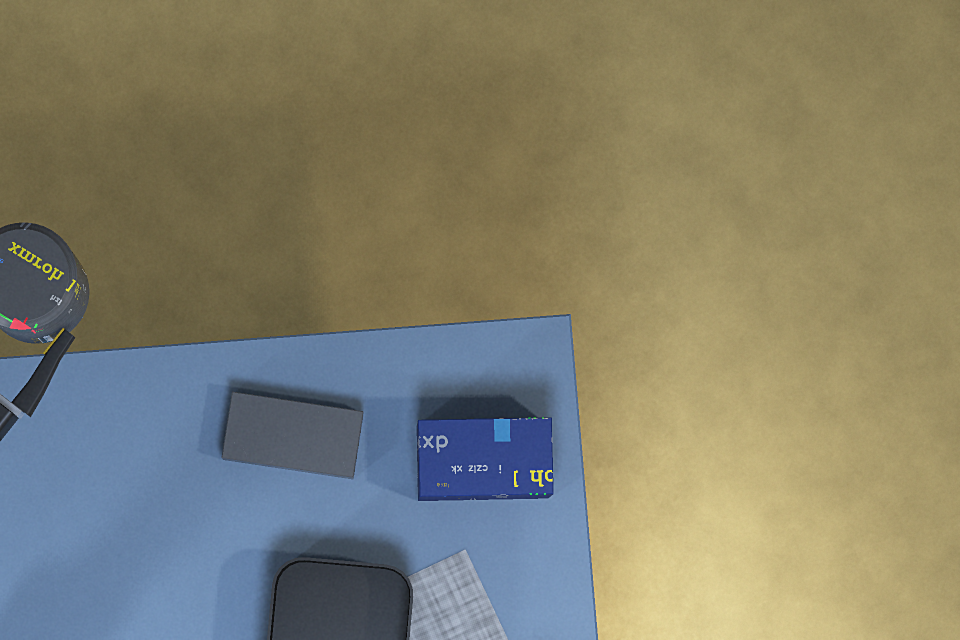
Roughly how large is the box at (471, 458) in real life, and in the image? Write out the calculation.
Actual span: about 11.6 cm
Endpoints: (417, 460), (552, 457)
Span in the image = sqrt((552 - 417)^2 + (460 - 457)^2) = 135 px
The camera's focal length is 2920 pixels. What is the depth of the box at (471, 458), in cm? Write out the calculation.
Distance = focal length * actual span / span in the image = 2920 * 11.6 / 135 = 250.9 cm
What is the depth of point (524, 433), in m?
2.50
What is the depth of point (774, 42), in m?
3.43
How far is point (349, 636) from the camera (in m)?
2.55
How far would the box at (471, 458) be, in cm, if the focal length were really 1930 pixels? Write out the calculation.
Distance = focal length * actual span / span in the image = 1930 * 11.6 / 135 = 165.8 cm
